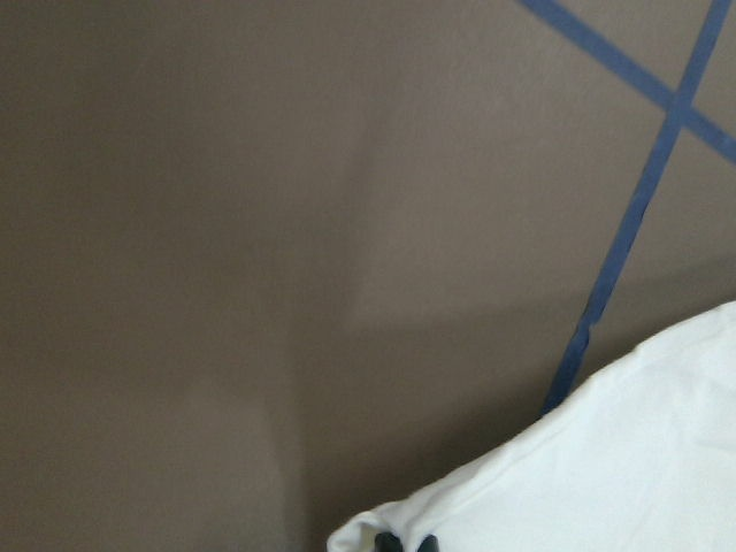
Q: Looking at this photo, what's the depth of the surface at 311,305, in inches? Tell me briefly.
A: The surface at 311,305 sits 7.3 inches from the camera.
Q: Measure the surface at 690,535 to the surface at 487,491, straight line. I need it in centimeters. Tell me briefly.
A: Going straight from the surface at 690,535 to the surface at 487,491 covers 11.9 centimeters.
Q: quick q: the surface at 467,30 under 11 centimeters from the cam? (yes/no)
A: no
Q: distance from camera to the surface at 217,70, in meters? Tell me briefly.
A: In this image, the depth of the surface at 217,70 is roughly 0.173 meters.
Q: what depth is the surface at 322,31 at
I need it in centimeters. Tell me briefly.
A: The range from the camera to the surface at 322,31 is 18.2 centimeters.
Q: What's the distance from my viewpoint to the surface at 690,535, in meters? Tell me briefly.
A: Along the camera's viewing axis, the surface at 690,535 is 0.236 meters out.
